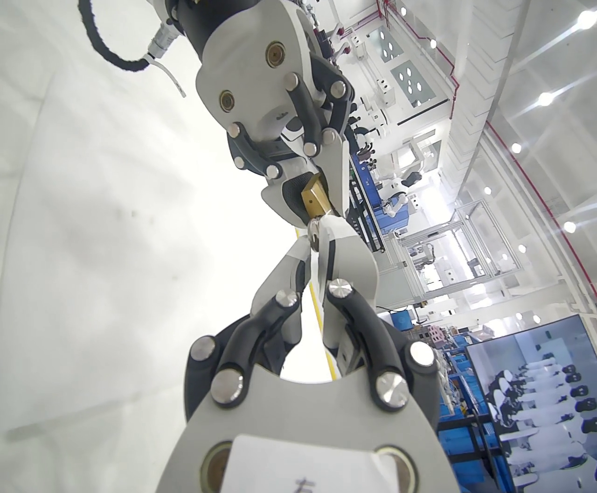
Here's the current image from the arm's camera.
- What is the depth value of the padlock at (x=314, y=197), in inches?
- 5.0 in.
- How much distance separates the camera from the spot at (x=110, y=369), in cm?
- 15.5 cm.
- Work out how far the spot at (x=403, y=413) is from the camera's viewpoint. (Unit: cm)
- 5.3 cm.
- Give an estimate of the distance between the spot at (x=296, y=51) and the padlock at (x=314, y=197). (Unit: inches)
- 2.8 in.
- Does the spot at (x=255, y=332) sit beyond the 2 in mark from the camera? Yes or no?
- Yes.
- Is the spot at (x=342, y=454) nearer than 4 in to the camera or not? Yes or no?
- Yes.
